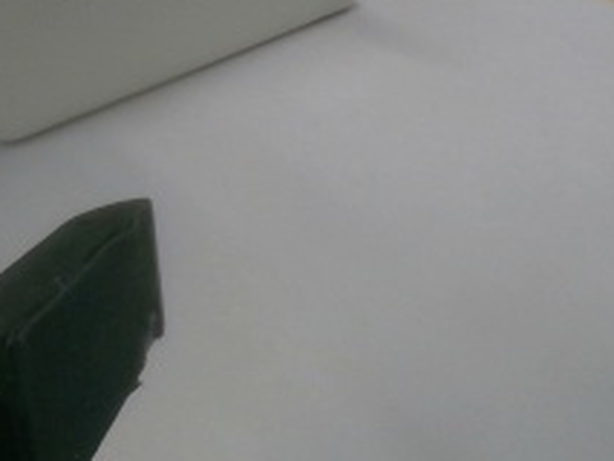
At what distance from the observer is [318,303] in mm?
246

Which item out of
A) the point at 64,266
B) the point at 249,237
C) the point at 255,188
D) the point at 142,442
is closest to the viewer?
the point at 64,266

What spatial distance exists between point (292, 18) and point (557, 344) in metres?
0.29

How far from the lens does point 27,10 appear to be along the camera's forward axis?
0.33 m

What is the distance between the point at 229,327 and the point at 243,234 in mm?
51

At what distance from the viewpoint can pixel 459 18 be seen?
411 millimetres

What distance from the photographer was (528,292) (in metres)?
0.23

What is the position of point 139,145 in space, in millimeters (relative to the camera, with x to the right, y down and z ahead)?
(-89, -47, 346)

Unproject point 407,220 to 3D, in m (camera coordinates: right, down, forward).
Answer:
(0.045, -0.005, 0.273)

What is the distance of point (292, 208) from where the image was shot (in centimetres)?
29.0

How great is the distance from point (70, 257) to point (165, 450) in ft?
0.50

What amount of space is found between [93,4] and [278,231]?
171mm

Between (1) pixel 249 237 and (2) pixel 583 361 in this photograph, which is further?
(1) pixel 249 237

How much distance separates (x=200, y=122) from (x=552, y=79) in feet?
0.66

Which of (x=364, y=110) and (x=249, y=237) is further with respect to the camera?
(x=364, y=110)

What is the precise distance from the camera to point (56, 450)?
0.226 feet

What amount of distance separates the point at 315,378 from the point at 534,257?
0.10 meters

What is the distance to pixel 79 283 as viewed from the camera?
2.85 inches

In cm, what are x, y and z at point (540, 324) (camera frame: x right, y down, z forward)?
(8.5, 3.4, 22.4)

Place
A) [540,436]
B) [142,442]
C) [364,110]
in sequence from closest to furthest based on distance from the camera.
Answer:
1. [540,436]
2. [142,442]
3. [364,110]

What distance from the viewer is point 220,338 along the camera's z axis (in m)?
0.24

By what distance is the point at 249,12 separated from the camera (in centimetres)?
39.3

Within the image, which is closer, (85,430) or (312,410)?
(85,430)
